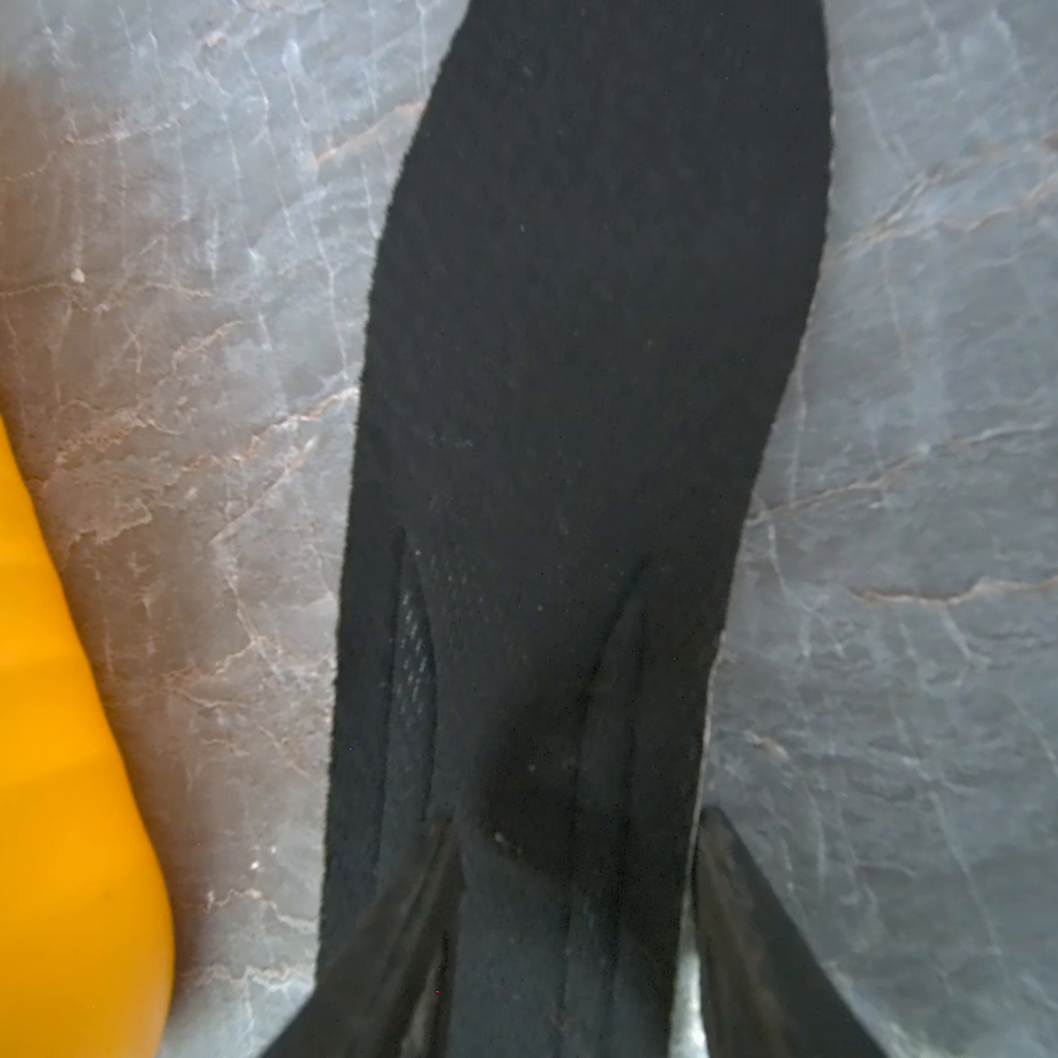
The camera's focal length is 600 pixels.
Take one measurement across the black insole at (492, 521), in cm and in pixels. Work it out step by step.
Physical size ≈ 6.9 cm
Edge pixels: (350, 502), (735, 555)
Size in the image = √((735 - 350)² + (555 - 502)²) = 389 px
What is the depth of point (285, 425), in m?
0.13
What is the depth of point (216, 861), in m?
0.13
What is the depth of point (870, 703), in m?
0.09
